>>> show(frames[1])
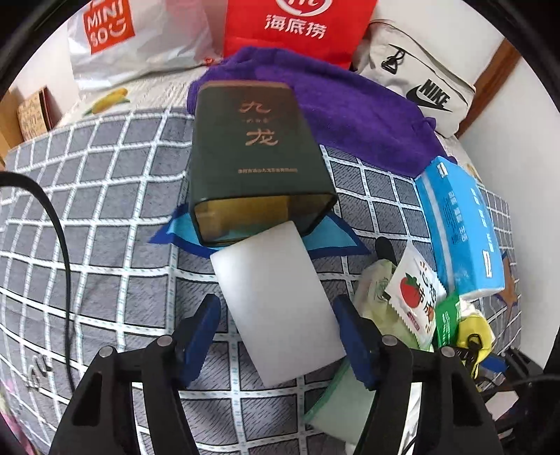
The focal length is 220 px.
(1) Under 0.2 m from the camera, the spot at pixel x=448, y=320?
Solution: Yes.
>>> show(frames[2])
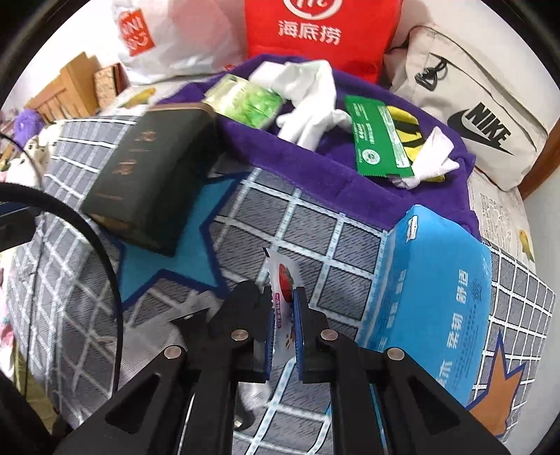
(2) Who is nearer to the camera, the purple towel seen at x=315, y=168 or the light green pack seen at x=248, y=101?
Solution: The purple towel.
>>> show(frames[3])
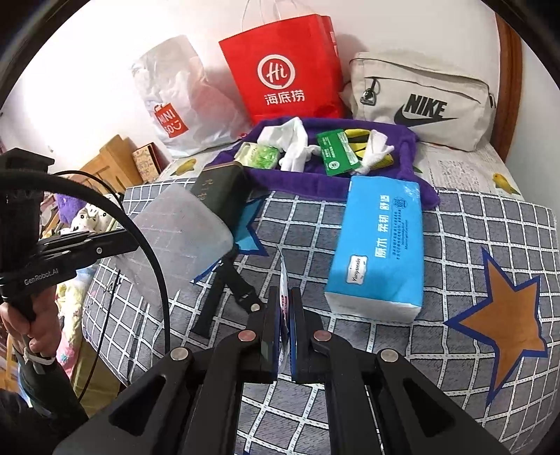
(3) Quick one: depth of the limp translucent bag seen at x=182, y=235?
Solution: 0.17 m.
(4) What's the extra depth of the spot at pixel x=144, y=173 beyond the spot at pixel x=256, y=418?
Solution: 0.67 m.
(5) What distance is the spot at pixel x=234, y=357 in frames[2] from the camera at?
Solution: 0.07 m.
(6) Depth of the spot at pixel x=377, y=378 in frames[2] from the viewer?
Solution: 0.06 m.
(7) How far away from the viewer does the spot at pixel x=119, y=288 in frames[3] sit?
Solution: 0.31 m.
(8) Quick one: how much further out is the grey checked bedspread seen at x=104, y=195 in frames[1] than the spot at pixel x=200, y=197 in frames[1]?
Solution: 0.04 m.
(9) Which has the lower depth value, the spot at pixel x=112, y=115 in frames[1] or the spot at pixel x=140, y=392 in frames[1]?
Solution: The spot at pixel x=140, y=392 in frames[1].
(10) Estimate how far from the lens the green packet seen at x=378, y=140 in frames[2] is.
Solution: 0.18 m.
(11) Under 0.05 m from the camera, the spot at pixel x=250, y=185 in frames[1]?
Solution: No.
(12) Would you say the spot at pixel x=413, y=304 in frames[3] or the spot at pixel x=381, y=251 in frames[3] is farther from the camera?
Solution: The spot at pixel x=381, y=251 in frames[3].
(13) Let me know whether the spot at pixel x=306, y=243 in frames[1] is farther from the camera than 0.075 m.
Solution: Yes.
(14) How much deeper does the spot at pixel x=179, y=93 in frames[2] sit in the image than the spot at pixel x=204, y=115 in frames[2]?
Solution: 0.04 m.
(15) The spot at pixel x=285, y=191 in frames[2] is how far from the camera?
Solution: 0.18 m.
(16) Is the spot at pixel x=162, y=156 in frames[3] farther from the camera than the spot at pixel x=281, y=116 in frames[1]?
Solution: Yes.
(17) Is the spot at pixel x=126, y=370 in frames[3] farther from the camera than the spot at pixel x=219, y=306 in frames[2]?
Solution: Yes.
